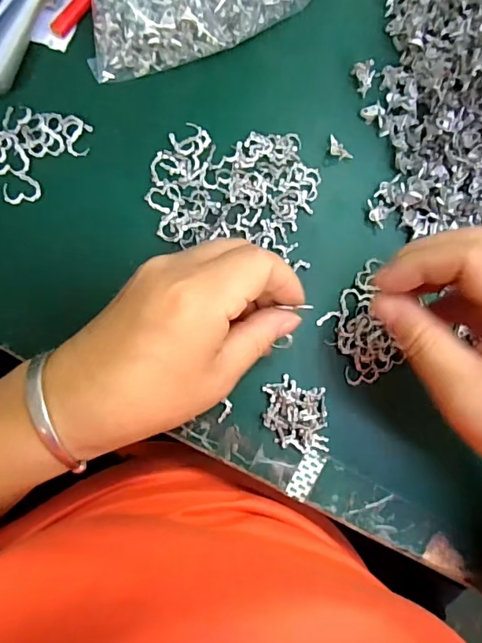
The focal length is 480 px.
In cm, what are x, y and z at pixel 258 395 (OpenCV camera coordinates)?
(1.0, 4.1, 27.2)

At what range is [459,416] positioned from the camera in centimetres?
19.4

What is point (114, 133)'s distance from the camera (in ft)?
0.89

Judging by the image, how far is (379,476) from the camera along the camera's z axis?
27.7cm

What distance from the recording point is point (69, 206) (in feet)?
0.89

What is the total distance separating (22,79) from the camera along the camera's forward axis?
0.27 meters

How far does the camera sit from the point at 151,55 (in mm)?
267

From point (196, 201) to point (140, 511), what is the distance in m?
0.17

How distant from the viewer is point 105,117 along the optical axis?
0.27m

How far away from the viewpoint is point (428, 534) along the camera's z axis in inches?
10.86

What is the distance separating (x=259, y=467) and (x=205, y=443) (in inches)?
1.29

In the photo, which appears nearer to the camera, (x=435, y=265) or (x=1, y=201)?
(x=435, y=265)

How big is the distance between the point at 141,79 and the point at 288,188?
0.342ft

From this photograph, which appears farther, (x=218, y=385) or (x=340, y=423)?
(x=340, y=423)

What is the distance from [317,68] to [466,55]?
82 mm

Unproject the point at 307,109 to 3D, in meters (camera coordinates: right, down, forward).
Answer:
(0.039, -0.125, 0.280)

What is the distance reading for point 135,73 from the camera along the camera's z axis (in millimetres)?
271

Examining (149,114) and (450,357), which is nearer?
(450,357)

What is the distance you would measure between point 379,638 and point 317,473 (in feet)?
0.28

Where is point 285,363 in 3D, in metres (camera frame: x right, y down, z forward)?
(0.026, 0.024, 0.274)

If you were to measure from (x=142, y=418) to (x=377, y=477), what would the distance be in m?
0.15
